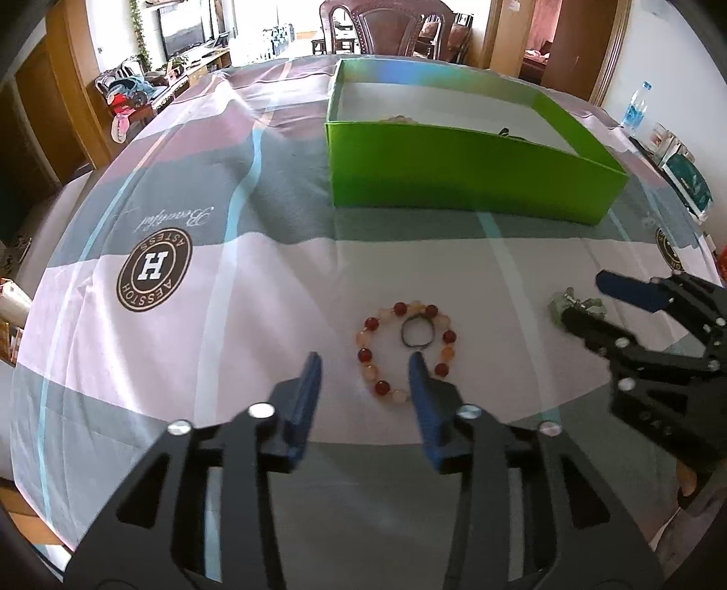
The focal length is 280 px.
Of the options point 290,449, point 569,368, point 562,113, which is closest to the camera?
point 290,449

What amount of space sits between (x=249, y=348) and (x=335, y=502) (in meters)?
0.098

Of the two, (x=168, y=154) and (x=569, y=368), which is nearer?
(x=569, y=368)

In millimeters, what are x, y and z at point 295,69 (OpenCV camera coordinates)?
(-147, -467, 448)

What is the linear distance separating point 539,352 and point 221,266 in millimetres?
224

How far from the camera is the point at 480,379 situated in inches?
5.65

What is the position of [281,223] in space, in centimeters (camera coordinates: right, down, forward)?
(-6.1, -4.8, 19.7)

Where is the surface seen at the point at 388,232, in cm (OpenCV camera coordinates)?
(1.8, -4.0, 19.7)

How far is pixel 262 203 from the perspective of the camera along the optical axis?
20.9cm

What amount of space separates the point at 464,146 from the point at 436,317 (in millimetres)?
113

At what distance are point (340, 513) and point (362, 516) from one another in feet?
0.036

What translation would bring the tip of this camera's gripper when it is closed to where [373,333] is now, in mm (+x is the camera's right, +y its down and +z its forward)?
(5, -9, 27)

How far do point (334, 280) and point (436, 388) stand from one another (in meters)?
0.103

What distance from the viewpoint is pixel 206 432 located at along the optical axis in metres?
0.068

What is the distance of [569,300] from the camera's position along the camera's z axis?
6.70 inches

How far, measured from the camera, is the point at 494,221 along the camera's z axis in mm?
209

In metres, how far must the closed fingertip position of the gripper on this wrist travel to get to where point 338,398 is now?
0.027

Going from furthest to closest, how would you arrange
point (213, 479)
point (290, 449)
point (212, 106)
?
point (212, 106) → point (213, 479) → point (290, 449)

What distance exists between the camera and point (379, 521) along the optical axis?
10.3 centimetres

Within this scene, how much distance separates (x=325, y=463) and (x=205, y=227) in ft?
0.641

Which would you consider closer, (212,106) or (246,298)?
(246,298)

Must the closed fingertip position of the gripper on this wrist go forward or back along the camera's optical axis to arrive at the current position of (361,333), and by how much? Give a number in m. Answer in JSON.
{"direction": "forward", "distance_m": 0.027}

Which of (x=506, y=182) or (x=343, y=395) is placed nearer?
(x=343, y=395)

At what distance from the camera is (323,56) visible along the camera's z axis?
1.659ft

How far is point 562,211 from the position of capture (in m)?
0.205

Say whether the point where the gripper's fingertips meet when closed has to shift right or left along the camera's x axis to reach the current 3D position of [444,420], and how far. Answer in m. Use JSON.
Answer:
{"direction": "right", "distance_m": 0.024}

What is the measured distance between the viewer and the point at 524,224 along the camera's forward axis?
21.0 cm
